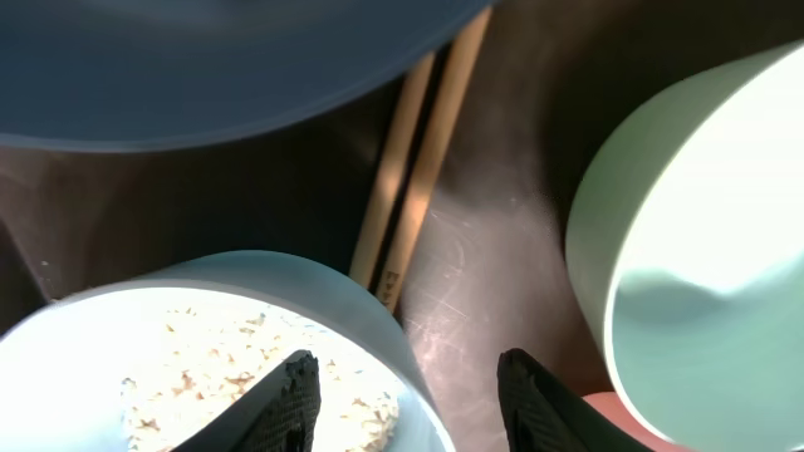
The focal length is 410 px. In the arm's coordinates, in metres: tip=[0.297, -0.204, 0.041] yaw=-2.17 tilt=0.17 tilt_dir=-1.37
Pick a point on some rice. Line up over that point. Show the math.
Rice: pixel (221, 349)
Spot straight below the gripper: (385, 279)
Gap right in the picture ≈ -0.056 m
Gap up in the picture ≈ -0.021 m
Picture right, in the arm's axes = (cos(yaw), sin(yaw)) = (cos(-2.17), sin(-2.17)) = (-0.564, -0.826)
Picture up, in the arm's axes = (-sin(yaw), cos(yaw)) = (0.826, -0.564)
Move = gap right * picture right + gap up * picture up = -0.056 * (-0.564, -0.826) + (-0.021) * (0.826, -0.564) = (0.014, 0.058) m
New position = tip + move = (0.297, -0.204) + (0.014, 0.058) = (0.311, -0.146) m
Length of the move = sqrt(0.014^2 + 0.058^2) = 0.060 m
Lined up before the move (within 0.02 m)? 0.060 >= 0.02, so no
